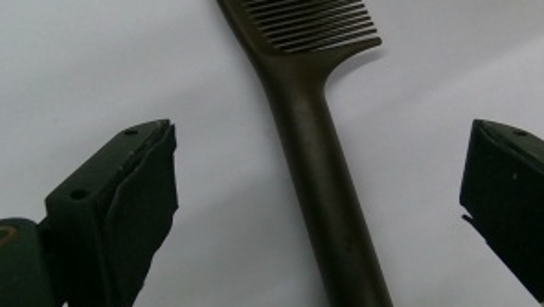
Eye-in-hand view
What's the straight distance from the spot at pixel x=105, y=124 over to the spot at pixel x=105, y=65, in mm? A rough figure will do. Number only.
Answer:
22
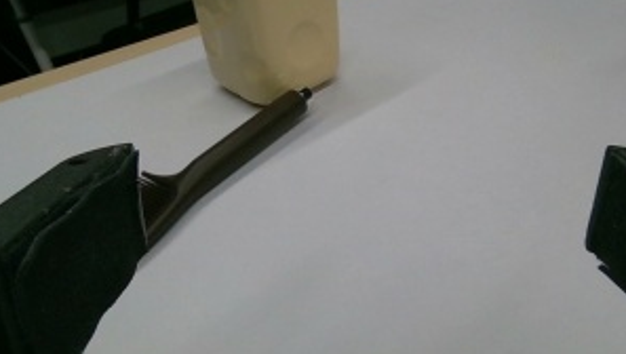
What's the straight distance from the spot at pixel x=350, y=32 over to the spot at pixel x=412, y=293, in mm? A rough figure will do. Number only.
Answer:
304
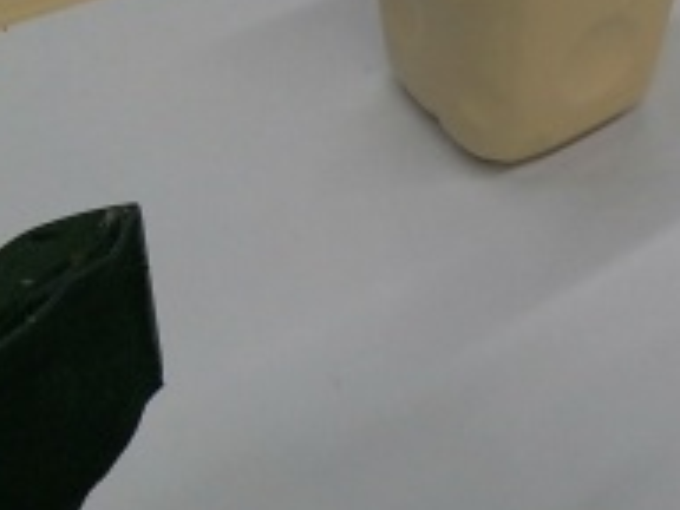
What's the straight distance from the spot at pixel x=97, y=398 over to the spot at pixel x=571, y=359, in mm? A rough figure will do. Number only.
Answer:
167
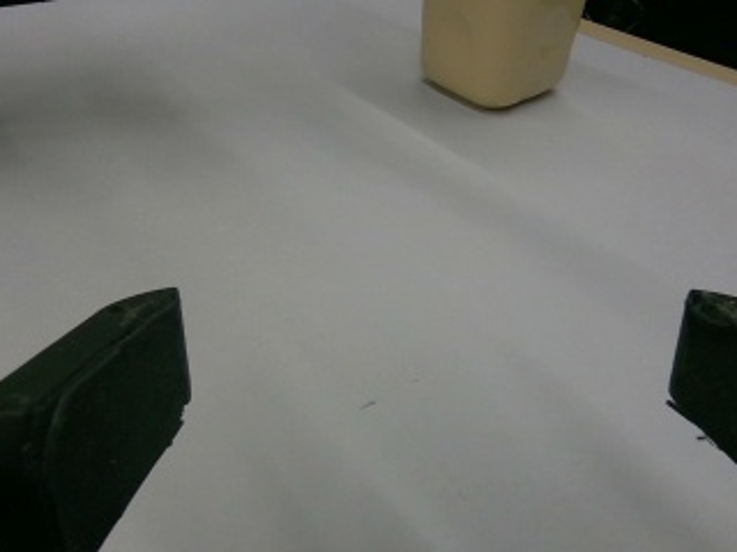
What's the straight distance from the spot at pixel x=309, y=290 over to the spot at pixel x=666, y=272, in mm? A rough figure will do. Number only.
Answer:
159
